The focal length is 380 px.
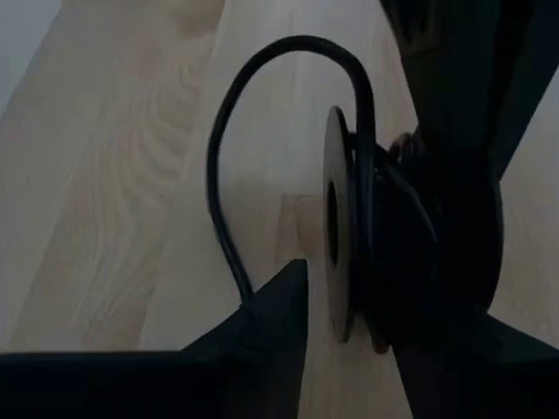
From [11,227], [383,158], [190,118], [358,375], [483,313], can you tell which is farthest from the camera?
[190,118]

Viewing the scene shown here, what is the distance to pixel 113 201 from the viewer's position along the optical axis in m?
0.160

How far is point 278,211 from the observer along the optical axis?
155mm

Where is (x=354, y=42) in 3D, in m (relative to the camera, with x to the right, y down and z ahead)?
(0.041, -0.090, 0.201)

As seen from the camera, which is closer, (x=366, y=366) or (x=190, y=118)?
(x=366, y=366)

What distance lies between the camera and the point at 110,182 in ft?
0.542

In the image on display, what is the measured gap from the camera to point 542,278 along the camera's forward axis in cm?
13.7

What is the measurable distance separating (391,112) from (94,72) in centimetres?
14.8

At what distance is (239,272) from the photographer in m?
0.142

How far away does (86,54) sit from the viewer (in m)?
0.202

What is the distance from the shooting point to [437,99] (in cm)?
8.3

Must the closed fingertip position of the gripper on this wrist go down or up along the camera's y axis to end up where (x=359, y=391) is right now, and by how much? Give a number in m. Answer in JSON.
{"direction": "down", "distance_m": 0.041}

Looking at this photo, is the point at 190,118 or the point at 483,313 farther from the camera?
the point at 190,118

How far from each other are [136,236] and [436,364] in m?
0.121

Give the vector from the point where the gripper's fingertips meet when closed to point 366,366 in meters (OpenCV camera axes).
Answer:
(0.010, 0.034, 0.018)

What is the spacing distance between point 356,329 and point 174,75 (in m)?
0.149

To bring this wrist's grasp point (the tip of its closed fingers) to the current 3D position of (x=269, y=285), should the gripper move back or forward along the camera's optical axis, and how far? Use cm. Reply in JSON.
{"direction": "back", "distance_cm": 2.2}

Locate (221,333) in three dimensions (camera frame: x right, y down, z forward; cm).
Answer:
(-1.0, 2.1, 6.5)

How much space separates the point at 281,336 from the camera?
63 mm

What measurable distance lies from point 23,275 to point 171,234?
55 millimetres

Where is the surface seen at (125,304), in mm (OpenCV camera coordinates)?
(-55, 34, 140)

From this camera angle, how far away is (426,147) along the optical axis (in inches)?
3.56

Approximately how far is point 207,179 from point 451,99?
0.108 metres

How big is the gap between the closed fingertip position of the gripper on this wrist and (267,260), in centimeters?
4.5

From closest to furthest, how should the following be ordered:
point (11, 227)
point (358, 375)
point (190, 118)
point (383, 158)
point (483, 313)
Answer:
point (483, 313), point (383, 158), point (358, 375), point (11, 227), point (190, 118)

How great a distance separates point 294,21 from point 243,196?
0.375 feet

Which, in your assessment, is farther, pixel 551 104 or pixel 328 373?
pixel 551 104
